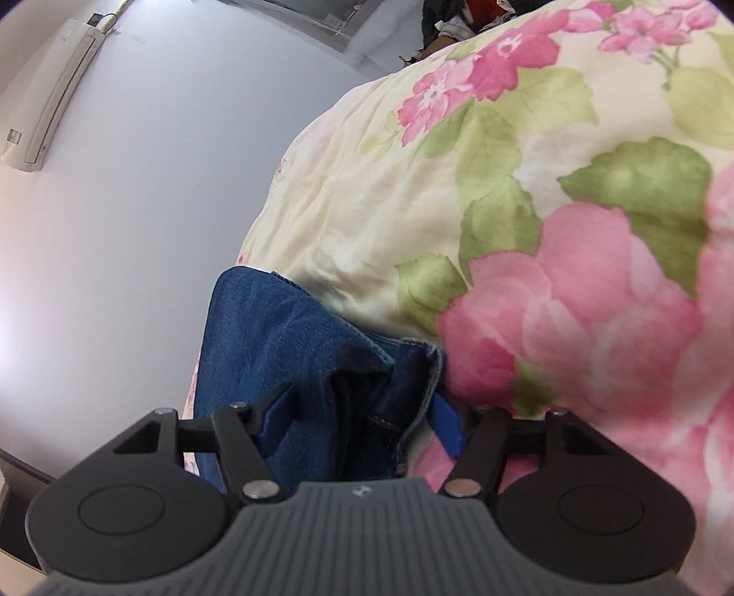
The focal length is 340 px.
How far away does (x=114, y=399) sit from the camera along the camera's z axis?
5.547 ft

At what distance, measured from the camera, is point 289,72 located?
143.2 centimetres

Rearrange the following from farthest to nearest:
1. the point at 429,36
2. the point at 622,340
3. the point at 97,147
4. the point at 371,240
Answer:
1. the point at 429,36
2. the point at 97,147
3. the point at 371,240
4. the point at 622,340

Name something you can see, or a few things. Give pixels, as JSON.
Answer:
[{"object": "pants", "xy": [285, 362]}]

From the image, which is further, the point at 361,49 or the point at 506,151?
the point at 361,49

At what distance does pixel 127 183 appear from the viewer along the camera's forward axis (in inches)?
53.43

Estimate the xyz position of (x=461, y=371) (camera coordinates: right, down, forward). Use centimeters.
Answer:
(3.4, 2.2, 11.6)

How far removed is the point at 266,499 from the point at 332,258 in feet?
0.66

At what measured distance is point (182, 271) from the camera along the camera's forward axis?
63.00 inches

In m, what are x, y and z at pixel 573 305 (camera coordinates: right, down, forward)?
(0.057, -0.001, 0.082)

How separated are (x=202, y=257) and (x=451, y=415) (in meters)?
1.76

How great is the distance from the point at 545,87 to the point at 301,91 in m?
1.78

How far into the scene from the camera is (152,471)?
55 millimetres

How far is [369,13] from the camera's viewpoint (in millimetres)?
1414

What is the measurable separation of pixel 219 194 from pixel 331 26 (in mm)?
1116

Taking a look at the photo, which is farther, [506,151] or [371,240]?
[371,240]

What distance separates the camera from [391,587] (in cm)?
3.5

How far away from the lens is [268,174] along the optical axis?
157.9 cm
